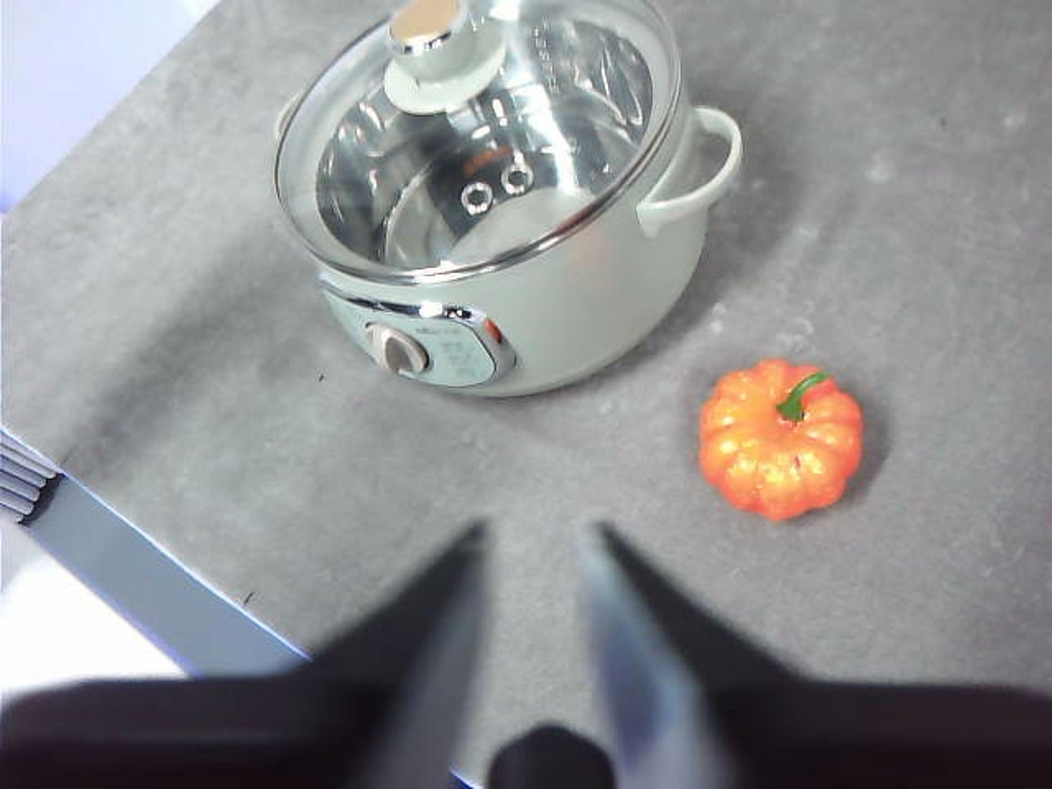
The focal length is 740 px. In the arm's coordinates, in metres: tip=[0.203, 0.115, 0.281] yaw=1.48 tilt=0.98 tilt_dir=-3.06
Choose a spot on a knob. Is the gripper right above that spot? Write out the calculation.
Knob: pixel (396, 352)
Going straight down, the gripper lands at: (666, 757)
Offset right in the image ≈ -0.124 m
Offset up in the image ≈ 0.193 m
Image right, in the arm's axes = (cos(yaw), sin(yaw)) = (cos(1.48), sin(1.48)) = (0.091, 0.996)
Image up, in the arm's axes = (-sin(yaw), cos(yaw)) = (-0.996, 0.091)
Move = offset right × image right + offset up × image up = -0.124 × (0.091, 0.996) + 0.193 × (-0.996, 0.091) = (-0.204, -0.106) m
Goal = tip + move = (0.203, 0.115) + (-0.204, -0.106) = (-0.001, 0.009) m
Distance to move = √((-0.204)² + (-0.106)²) = 0.230 m
Lined up (within 0.02 m)? 0.230 ≥ 0.02, so no
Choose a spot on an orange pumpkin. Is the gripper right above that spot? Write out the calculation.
Orange pumpkin: pixel (779, 452)
Going straight down, the gripper lands at: (666, 757)
Offset right in the image ≈ 0.070 m
Offset up in the image ≈ 0.125 m
Image right, in the arm's axes = (cos(yaw), sin(yaw)) = (cos(1.48), sin(1.48)) = (0.091, 0.996)
Image up, in the arm's axes = (-sin(yaw), cos(yaw)) = (-0.996, 0.091)
Move = offset right × image right + offset up × image up = 0.070 × (0.091, 0.996) + 0.125 × (-0.996, 0.091) = (-0.118, 0.081) m
Goal = tip + move = (0.203, 0.115) + (-0.118, 0.081) = (0.085, 0.196) m
Distance to move = √((-0.118)² + 0.081²) = 0.143 m
Lined up (within 0.02 m)? 0.143 ≥ 0.02, so no
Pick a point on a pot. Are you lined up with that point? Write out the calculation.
Pot: pixel (495, 189)
Going straight down, the gripper lands at: (666, 757)
Offset right in the image ≈ -0.089 m
Offset up in the image ≈ 0.366 m
Image right, in the arm's axes = (cos(yaw), sin(yaw)) = (cos(1.48), sin(1.48)) = (0.091, 0.996)
Image up, in the arm's axes = (-sin(yaw), cos(yaw)) = (-0.996, 0.091)
Move = offset right × image right + offset up × image up = -0.089 × (0.091, 0.996) + 0.366 × (-0.996, 0.091) = (-0.373, -0.055) m
Goal = tip + move = (0.203, 0.115) + (-0.373, -0.055) = (-0.170, 0.060) m
Distance to move = √((-0.373)² + (-0.055)²) = 0.377 m
Lined up (within 0.02 m)? 0.377 ≥ 0.02, so no
